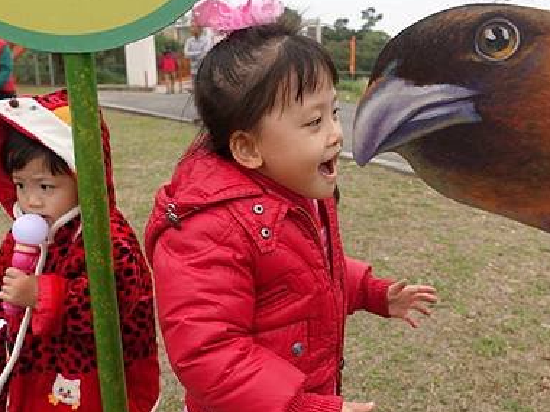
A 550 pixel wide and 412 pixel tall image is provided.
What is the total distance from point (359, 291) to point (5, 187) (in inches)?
31.6

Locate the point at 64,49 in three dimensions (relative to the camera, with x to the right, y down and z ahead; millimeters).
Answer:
(-318, -236, 1105)

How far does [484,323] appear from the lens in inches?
119

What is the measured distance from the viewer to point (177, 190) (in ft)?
3.97

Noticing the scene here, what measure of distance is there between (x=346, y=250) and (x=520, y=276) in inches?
38.1

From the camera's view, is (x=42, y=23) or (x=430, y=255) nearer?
(x=42, y=23)

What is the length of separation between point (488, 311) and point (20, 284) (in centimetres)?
230

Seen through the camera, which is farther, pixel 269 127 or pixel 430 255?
pixel 430 255

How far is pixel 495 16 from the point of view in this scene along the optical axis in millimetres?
1345

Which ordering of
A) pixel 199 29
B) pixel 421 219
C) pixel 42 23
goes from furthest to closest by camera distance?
1. pixel 421 219
2. pixel 199 29
3. pixel 42 23

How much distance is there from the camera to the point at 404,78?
1.40 meters

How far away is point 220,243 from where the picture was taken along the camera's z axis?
1.10 m

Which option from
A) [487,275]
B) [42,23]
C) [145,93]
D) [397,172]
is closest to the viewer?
[42,23]

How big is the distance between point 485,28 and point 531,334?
1.92m

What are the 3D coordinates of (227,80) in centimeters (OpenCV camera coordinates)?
(-8, -20, 116)

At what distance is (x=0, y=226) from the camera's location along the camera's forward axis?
4584 millimetres

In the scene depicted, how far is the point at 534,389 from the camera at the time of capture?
8.18 feet

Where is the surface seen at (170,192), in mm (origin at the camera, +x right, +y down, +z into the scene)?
(-181, -22, 1238)

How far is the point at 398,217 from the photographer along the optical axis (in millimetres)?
4539

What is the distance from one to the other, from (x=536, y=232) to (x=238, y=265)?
11.7 feet

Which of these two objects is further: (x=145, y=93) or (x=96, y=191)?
(x=145, y=93)

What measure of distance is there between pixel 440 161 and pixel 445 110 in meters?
0.11

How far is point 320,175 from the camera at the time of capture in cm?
118
